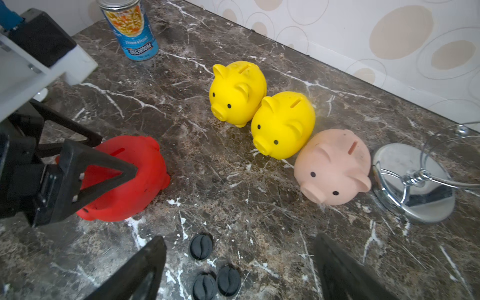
Relative to where the hand is now, is the pink piggy bank at (333, 166) left or right? right
How long is a straight line from the fingertips to the chrome stand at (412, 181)? 38.1 cm
Estimate the distance from the camera to the pink piggy bank at (333, 166). 22.7 cm
How far sideways must you move the gripper to be aligned with the yellow piggy bank at (237, 93)? 0.4 cm left
